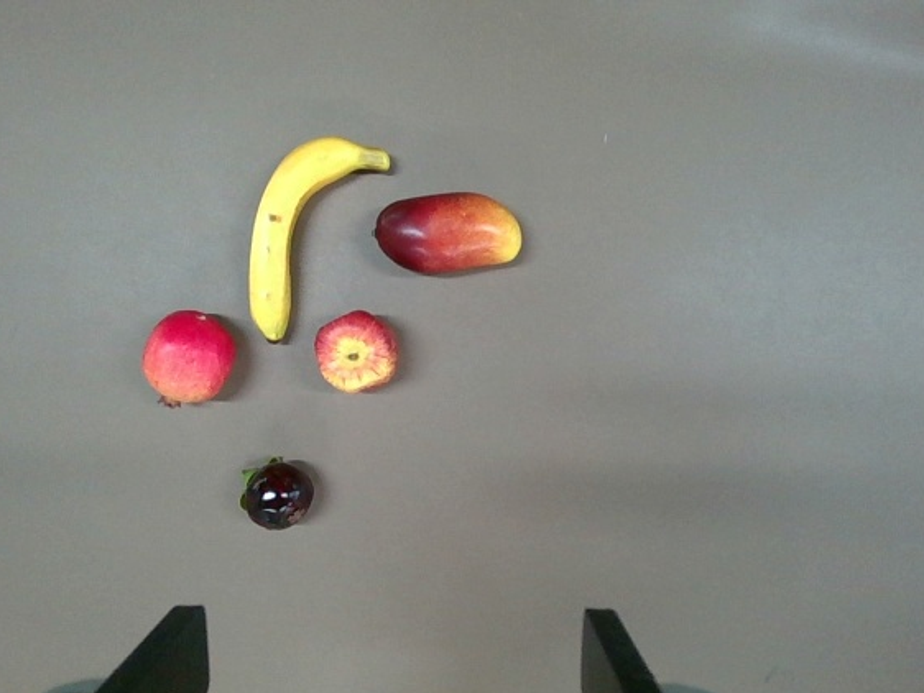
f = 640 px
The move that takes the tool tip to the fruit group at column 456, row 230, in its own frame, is 0.027 meters right, 0.170 meters up and 0.372 meters forward.
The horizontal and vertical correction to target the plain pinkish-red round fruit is 0.193 meters left and 0.071 meters up.
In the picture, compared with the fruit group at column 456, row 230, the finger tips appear lower.
